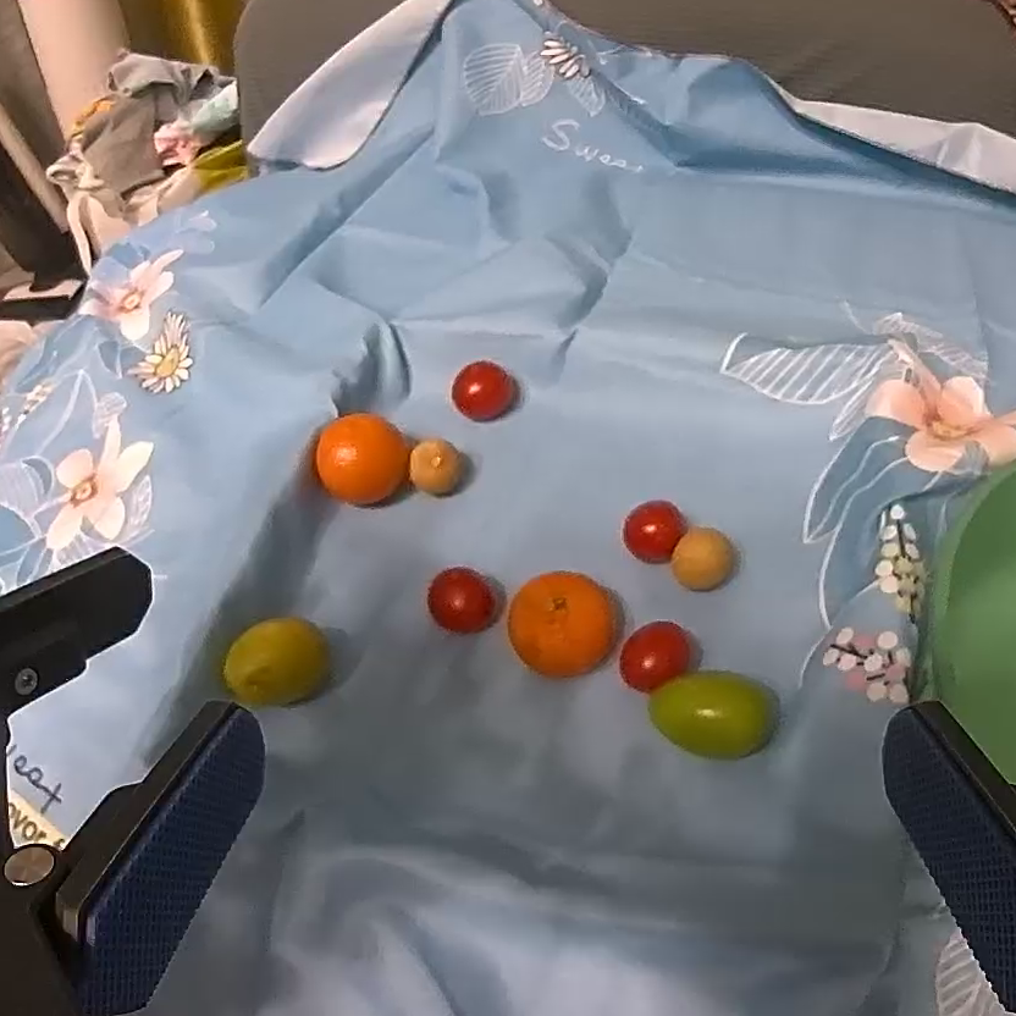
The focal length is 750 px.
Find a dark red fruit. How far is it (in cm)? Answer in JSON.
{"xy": [656, 652], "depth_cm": 28.1}
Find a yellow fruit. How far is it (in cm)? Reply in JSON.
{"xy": [276, 663], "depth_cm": 27.9}
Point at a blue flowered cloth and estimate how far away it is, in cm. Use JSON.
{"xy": [507, 966], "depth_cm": 21.6}
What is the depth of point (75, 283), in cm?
119.2
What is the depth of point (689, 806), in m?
0.25
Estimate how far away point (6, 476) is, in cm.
39.4
